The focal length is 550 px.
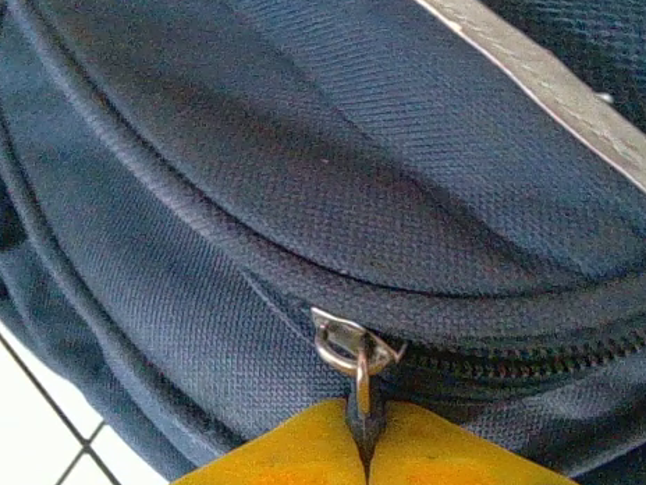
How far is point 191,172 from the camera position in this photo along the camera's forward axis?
89 millimetres

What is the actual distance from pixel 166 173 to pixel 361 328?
0.040m

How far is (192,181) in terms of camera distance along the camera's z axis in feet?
0.290

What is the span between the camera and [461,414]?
0.086 metres

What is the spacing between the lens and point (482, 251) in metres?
0.077

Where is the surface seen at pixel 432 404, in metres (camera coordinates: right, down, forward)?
(0.017, 0.025, 0.086)

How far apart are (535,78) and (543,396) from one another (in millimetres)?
48

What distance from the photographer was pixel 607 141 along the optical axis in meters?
0.075

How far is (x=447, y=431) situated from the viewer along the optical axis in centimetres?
7.8

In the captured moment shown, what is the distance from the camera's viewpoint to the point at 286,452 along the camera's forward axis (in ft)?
0.245

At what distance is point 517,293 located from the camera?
7.3 cm

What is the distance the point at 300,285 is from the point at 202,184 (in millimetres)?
24

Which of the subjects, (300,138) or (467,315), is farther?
(300,138)

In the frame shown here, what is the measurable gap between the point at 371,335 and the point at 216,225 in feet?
0.094

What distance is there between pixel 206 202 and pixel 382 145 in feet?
0.098

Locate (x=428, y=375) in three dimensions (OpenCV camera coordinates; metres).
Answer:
(0.016, 0.020, 0.081)

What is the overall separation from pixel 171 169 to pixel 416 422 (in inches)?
2.18

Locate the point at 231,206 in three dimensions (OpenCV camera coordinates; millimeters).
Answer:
(-14, -5, 85)

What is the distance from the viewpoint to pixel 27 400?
28.4 cm

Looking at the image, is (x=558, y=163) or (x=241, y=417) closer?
(x=558, y=163)
